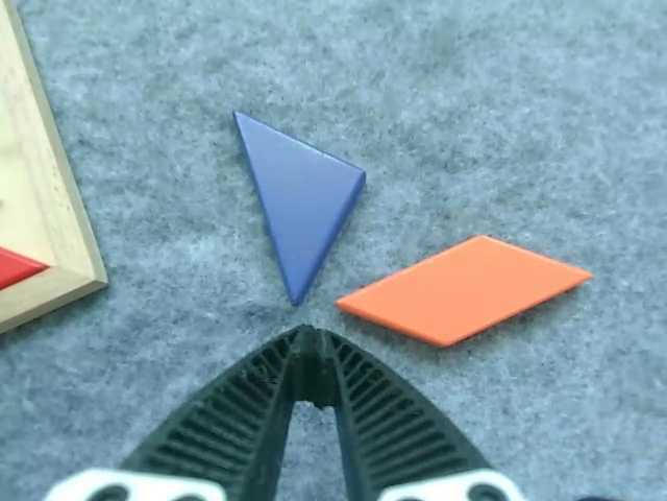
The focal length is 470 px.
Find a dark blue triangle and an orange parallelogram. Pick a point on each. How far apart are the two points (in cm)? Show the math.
Dark blue triangle: at (302, 198), depth ~ 14.3 cm
Orange parallelogram: at (463, 288), depth ~ 13.5 cm
Difference across the image ~ 5.4 cm
Depth difference = 14.3 - 13.5 = 0.8 cm
Total distance = sqrt(difference across the image**2 + depth difference**2) = sqrt(5.4**2 + 0.8**2) = 5.5 cm
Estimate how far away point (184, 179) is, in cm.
15.4
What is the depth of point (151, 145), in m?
0.157
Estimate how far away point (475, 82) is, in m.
0.158
